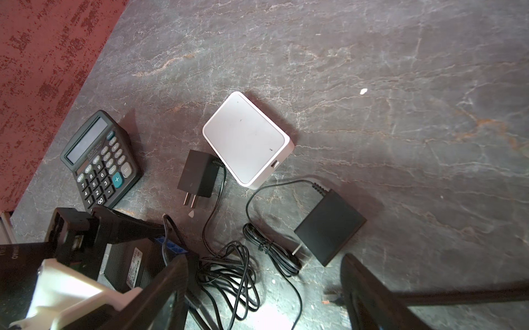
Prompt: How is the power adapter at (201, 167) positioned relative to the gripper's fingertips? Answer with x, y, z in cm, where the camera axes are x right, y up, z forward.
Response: (-7.0, 4.2, 12.6)

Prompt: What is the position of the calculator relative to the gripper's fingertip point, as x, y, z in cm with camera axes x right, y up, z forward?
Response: (-28.3, 5.8, 22.6)

